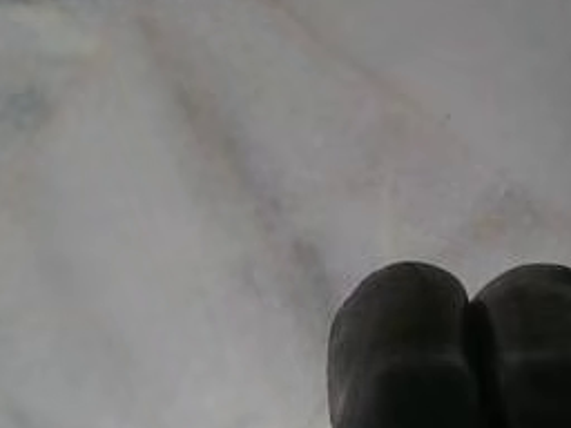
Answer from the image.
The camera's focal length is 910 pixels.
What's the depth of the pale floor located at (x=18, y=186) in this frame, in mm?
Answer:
712 mm or so.
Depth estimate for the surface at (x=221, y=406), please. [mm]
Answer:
That's 673 mm.
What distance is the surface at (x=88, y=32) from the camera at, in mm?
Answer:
The depth is 691 mm.
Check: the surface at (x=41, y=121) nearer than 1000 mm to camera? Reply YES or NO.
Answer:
YES
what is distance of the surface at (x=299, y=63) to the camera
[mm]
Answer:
Around 646 mm.
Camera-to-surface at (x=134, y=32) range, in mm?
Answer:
About 680 mm.
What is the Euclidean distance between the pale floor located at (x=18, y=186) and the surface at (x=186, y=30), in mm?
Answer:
I'd say 174 mm.
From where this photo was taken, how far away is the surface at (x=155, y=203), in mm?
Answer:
681 mm.
